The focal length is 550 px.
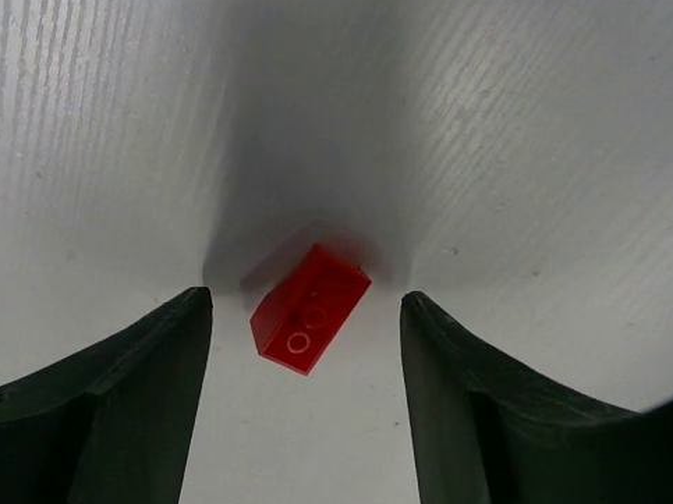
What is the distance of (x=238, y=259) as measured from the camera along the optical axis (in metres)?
0.147

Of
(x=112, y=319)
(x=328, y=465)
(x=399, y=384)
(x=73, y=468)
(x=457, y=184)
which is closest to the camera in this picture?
(x=73, y=468)

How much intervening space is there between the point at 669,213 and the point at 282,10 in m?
0.112

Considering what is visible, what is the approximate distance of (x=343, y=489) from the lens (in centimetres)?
22.9

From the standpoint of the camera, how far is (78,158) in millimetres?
125

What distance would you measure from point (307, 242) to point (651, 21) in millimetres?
92

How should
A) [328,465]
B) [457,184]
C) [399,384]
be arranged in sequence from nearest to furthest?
[457,184] < [399,384] < [328,465]

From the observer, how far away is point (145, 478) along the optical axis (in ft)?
0.316

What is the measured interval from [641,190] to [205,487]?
0.192m

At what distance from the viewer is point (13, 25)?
0.106 m

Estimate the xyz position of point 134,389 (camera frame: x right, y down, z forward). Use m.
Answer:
(-0.034, 0.023, 0.090)

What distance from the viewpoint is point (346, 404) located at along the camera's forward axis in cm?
19.1

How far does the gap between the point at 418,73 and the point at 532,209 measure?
0.050 m

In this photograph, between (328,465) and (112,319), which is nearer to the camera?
(112,319)

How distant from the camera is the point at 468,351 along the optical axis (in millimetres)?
99

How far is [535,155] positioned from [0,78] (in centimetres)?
12.1

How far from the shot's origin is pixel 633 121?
4.98 inches

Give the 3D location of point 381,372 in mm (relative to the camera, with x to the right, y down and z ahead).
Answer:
(15, 39, 180)

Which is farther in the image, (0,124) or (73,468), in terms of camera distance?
(0,124)

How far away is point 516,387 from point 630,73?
7.9cm

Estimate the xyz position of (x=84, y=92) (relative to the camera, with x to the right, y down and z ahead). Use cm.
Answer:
(-5.5, -3.5, 11.5)

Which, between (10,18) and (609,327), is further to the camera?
(609,327)

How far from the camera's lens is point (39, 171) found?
12.7 cm
